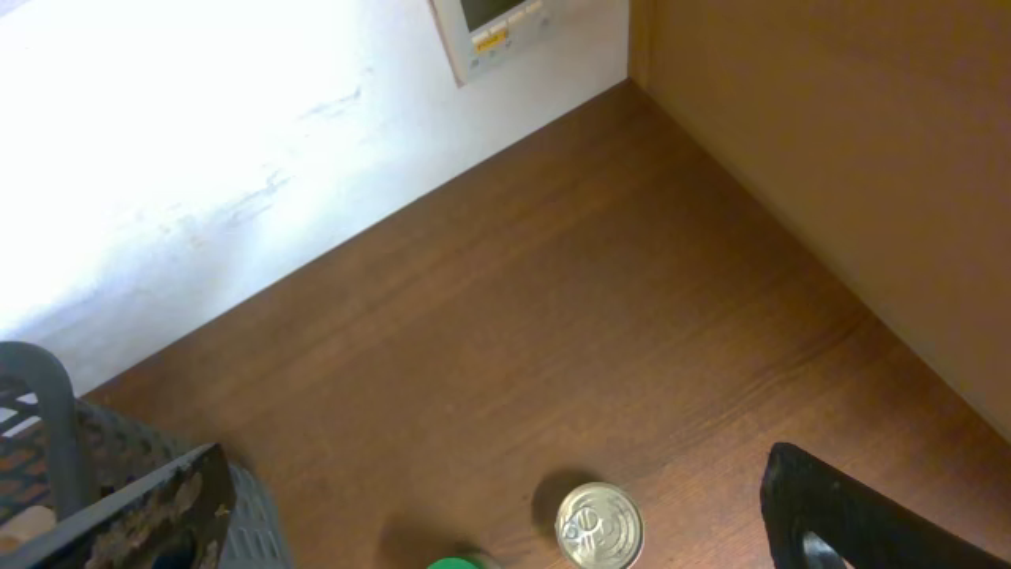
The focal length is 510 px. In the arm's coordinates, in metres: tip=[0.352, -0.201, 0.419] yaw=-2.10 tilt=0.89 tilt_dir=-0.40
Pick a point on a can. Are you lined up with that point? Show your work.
Can: pixel (597, 522)
Where the gripper would land, going straight down: (574, 518)
Gap right in the image ~ 0.019 m
Gap up in the image ~ -0.003 m
Image right, in the arm's axes = (cos(yaw), sin(yaw)) = (cos(-2.10), sin(-2.10)) = (-0.505, -0.863)
Image up, in the arm's axes = (-sin(yaw), cos(yaw)) = (0.863, -0.505)
Move = gap right * image right + gap up * image up = 0.019 * (-0.505, -0.863) + (-0.003) * (0.863, -0.505) = (-0.012, -0.015) m
New position = tip + move = (0.352, -0.201) + (-0.012, -0.015) = (0.340, -0.216) m
Distance to move = sqrt((-0.012)**2 + (-0.015)**2) = 0.019 m
Lined up (within 0.02 m)? 0.019 < 0.02, so yes
